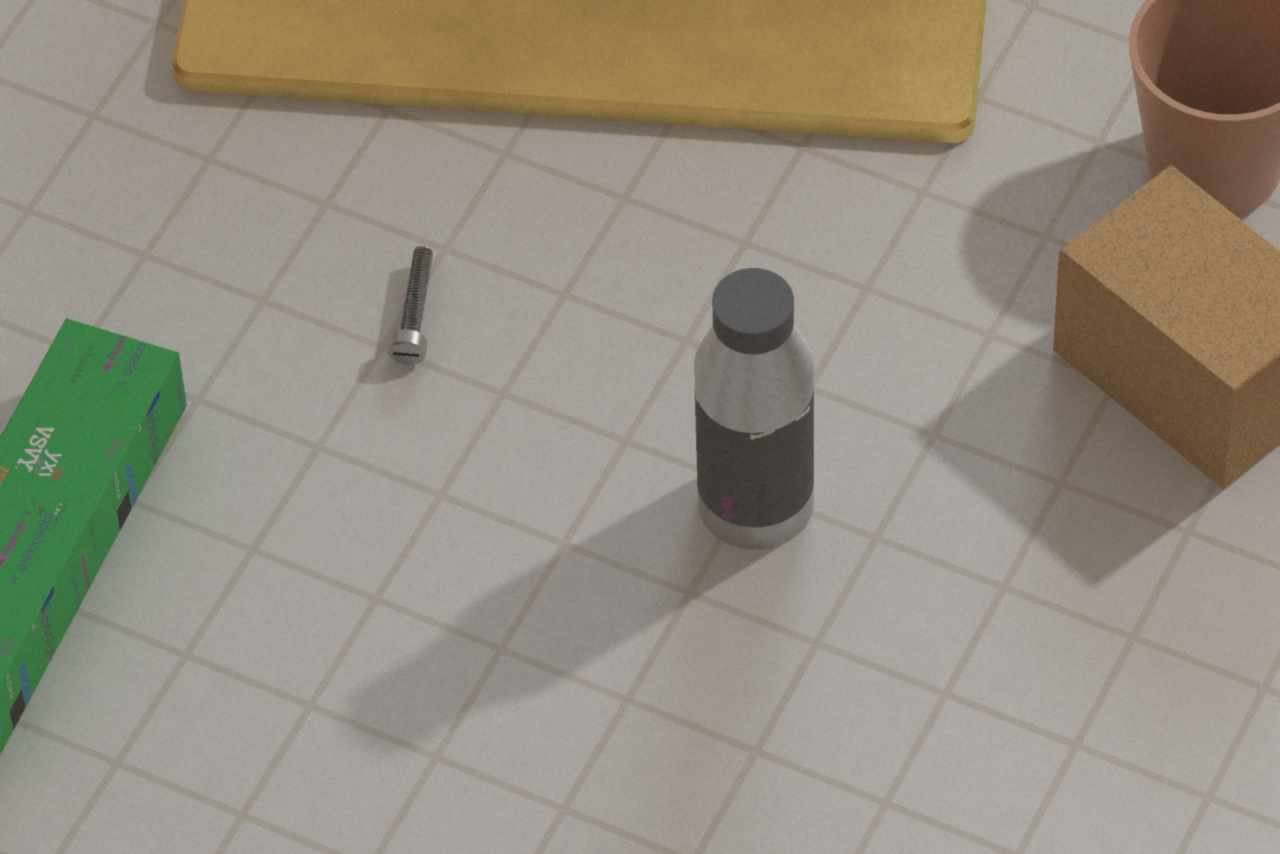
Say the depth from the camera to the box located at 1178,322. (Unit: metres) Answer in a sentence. The camera is separated from the box located at 1178,322 by 2.17 m.
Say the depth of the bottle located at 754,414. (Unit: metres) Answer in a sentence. The photo places the bottle located at 754,414 at a depth of 2.12 m.
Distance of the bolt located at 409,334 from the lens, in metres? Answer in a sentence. The bolt located at 409,334 is at a depth of 2.24 m.
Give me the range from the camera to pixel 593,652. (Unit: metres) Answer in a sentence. The estimated depth of pixel 593,652 from the camera is 2.17 m.
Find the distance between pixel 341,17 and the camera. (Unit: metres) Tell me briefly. The depth of pixel 341,17 is 2.33 m.
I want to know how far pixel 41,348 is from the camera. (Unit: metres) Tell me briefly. The range from the camera to pixel 41,348 is 2.26 m.
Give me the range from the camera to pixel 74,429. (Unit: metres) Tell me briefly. The z-distance from the camera to pixel 74,429 is 2.19 m.
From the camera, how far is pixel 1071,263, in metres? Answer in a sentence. The distance from the camera to pixel 1071,263 comes out to 2.19 m.
